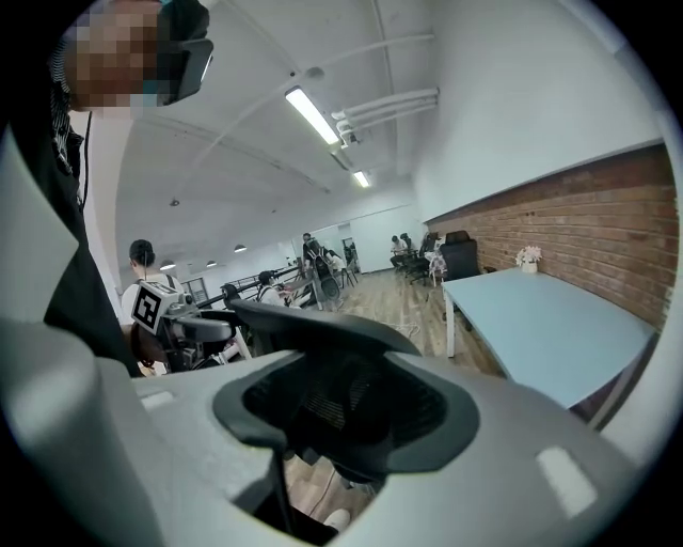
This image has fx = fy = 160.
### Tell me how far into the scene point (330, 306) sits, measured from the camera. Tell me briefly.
The distance between the lens and point (330, 306) is 364.7 centimetres.

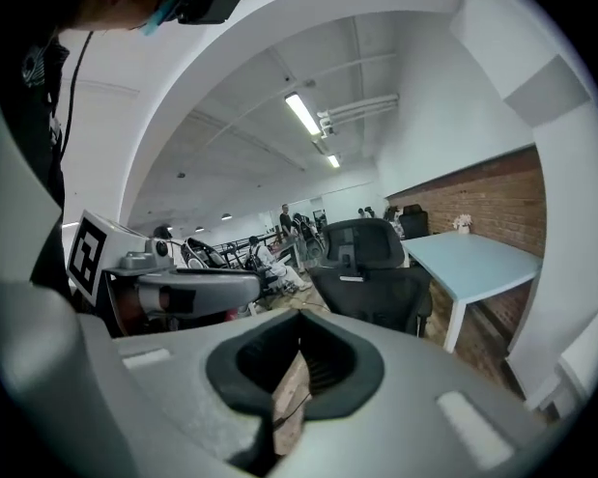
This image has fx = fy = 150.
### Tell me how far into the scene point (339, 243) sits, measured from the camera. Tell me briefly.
The distance between the lens and point (339, 243) is 58.9 centimetres.

